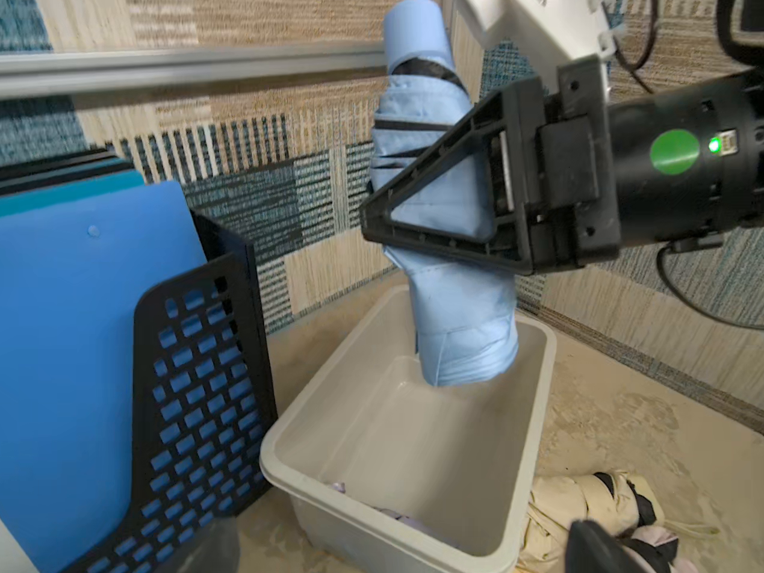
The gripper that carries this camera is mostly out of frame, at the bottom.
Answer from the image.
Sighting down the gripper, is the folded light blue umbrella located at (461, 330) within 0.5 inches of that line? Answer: No.
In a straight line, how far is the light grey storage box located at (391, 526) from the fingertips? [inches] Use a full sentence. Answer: Distance from the claw tips to the light grey storage box located at (391, 526) is estimated at 8.4 inches.
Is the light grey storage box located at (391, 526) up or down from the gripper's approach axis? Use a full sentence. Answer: In the gripper's frame, pointing straight at the light grey storage box located at (391, 526) requires the gripper to move down.
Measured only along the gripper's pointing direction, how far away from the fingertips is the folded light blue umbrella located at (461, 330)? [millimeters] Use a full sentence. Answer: The gripper's remaining advance to be level with the folded light blue umbrella located at (461, 330) is 108 millimeters.
